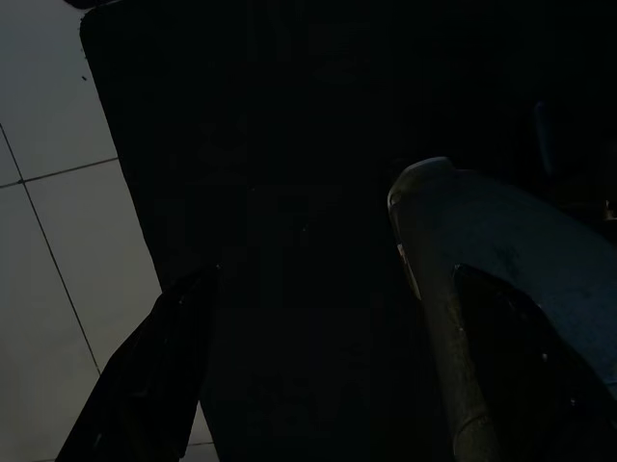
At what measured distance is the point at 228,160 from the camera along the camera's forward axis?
57.3cm

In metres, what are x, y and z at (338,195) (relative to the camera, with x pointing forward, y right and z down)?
(0.570, 0.045, -0.053)

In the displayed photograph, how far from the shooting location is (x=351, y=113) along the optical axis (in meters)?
0.538

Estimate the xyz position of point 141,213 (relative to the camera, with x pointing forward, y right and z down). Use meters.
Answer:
(0.619, -0.269, -0.030)

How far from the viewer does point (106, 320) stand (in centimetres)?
70.0

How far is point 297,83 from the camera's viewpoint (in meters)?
0.535

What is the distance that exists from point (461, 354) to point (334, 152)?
1.540 ft

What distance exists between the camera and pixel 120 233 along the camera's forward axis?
25.49 inches

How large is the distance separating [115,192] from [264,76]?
313mm

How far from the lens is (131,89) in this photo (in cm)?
56.6

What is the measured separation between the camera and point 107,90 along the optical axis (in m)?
0.574

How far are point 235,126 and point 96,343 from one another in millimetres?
490

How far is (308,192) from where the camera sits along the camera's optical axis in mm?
574

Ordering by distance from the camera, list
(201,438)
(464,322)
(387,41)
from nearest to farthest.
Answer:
(464,322), (387,41), (201,438)

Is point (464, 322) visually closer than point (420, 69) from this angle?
Yes

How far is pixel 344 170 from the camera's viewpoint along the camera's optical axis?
0.560 m

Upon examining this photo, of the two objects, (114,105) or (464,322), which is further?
(114,105)

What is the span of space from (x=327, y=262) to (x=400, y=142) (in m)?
0.207

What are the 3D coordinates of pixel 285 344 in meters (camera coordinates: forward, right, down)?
(0.638, -0.037, 0.186)

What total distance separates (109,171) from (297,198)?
0.314 meters

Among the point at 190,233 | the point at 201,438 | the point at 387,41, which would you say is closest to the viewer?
the point at 387,41

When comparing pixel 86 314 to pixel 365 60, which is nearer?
pixel 365 60

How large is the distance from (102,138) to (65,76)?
10.4cm
